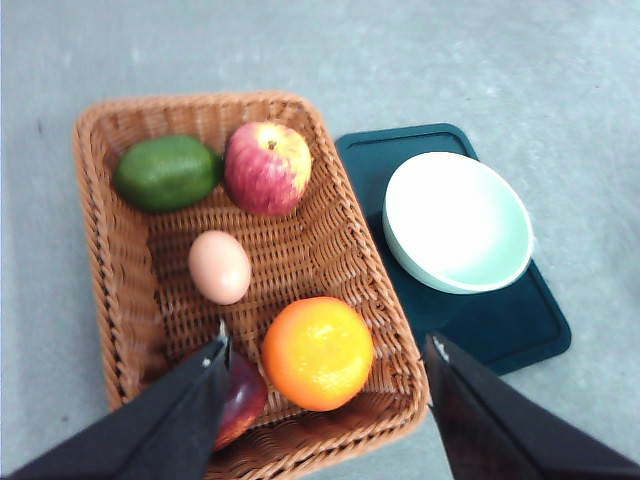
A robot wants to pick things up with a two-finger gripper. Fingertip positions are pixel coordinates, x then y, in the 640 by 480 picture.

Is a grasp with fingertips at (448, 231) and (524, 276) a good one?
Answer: Yes

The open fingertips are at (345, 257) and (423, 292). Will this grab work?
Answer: No

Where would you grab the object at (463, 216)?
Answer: [[448, 242], [490, 310]]

